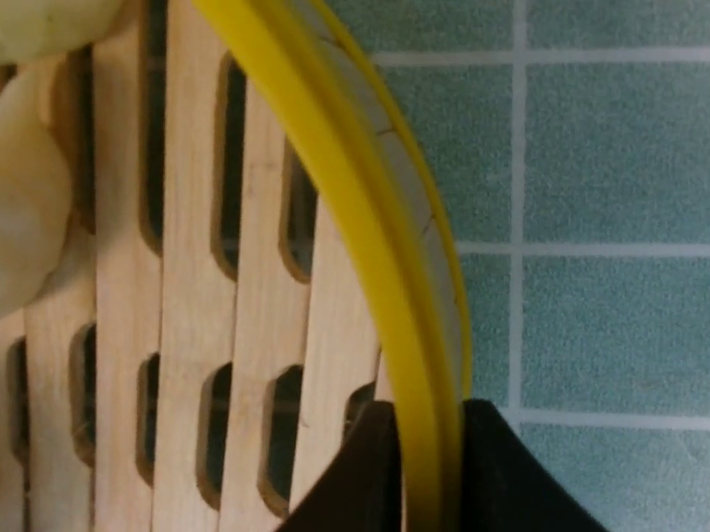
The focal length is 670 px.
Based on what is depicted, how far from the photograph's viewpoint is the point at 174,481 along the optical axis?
5.70 inches

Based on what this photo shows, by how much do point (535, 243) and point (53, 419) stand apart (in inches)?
4.27

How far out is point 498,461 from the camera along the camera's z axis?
0.088 m

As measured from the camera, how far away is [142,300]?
0.450 ft

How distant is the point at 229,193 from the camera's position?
0.135 m

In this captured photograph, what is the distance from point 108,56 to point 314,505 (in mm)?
91

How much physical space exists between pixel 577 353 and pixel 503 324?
1.7 centimetres

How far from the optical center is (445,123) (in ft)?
0.442

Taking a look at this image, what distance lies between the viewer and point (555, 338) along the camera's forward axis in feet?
0.465

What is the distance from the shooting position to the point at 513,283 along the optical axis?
5.53 inches

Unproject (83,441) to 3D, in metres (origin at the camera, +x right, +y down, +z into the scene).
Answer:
(-0.059, 0.038, 0.151)

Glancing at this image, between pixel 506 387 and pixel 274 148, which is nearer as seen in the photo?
pixel 274 148

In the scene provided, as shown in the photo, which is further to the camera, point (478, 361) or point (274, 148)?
point (478, 361)

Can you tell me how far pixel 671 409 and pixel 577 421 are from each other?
0.020m

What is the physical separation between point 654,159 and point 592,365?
45 millimetres

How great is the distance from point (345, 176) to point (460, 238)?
0.069m

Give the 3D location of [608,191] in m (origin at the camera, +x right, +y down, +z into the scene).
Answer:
(0.051, -0.015, 0.132)

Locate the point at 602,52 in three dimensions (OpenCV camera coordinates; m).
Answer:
(0.047, -0.041, 0.126)

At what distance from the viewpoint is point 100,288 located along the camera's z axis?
13.8cm

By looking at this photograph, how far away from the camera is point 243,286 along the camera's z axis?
5.18 inches
